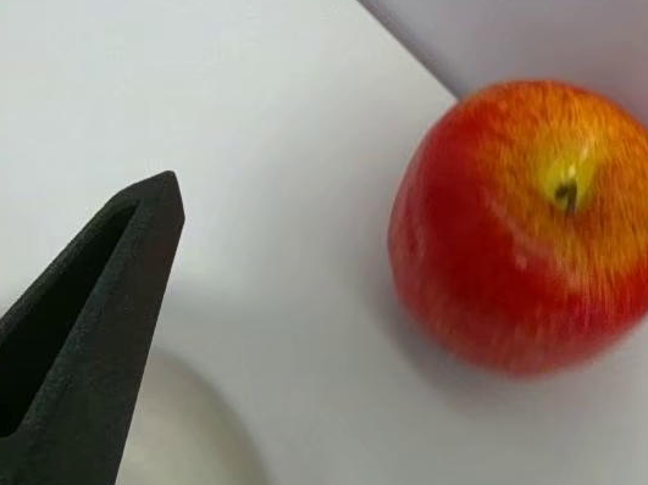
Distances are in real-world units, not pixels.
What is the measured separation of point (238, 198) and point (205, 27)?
0.255ft

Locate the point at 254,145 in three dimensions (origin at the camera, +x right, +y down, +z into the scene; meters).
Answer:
(-0.025, -0.036, 0.299)

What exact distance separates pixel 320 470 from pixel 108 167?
0.128 m

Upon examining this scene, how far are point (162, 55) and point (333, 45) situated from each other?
0.068 metres

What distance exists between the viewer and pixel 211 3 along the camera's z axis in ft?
1.066

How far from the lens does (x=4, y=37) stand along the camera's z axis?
0.308 meters

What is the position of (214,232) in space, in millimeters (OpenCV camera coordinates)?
(-38, -4, 282)

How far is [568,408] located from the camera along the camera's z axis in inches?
10.76

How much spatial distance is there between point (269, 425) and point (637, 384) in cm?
13.7

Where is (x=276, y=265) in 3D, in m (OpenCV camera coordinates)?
(-0.016, 0.008, 0.280)

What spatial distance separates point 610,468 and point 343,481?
3.84 inches

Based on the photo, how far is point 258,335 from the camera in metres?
0.268

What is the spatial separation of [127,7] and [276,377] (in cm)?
16.0

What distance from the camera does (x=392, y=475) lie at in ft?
0.851

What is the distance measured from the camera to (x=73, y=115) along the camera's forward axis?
0.962 ft

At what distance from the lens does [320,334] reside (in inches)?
10.69

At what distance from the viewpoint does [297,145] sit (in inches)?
11.88

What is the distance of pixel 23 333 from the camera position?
9.9cm
